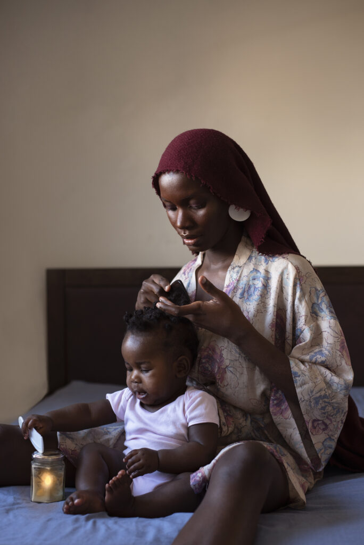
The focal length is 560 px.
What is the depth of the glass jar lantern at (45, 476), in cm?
126.3
